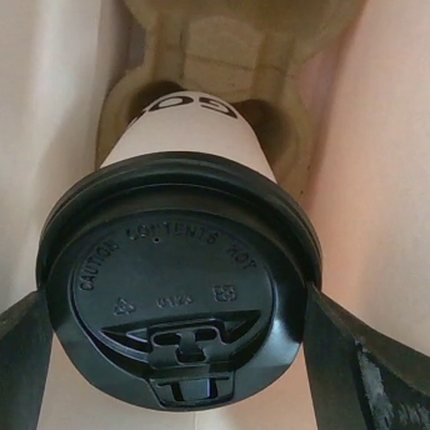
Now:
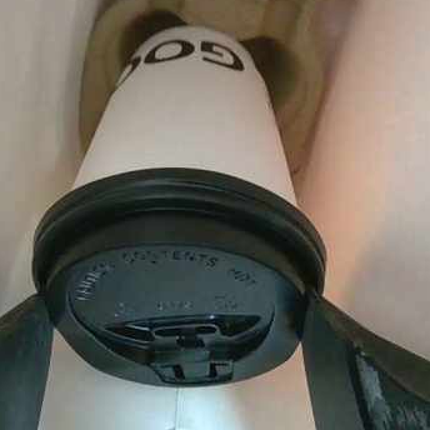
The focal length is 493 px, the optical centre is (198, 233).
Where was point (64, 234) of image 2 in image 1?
moved
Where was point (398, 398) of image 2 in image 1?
on the gripper
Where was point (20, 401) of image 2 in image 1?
on the gripper
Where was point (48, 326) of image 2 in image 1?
on the gripper
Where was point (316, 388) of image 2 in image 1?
on the gripper
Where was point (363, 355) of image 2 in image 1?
on the gripper
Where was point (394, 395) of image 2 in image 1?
on the gripper
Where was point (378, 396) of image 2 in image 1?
on the gripper
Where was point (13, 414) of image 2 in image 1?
on the gripper
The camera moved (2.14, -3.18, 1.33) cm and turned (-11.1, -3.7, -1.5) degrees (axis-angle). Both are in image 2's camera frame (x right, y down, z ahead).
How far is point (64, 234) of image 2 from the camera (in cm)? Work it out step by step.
Match in image 1: it moved, so can't triangulate
Depth ≈ 12.8 cm
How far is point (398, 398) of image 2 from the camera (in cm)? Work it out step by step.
Match in image 1: it moves with the camera, so can't triangulate
Depth ≈ 7.3 cm
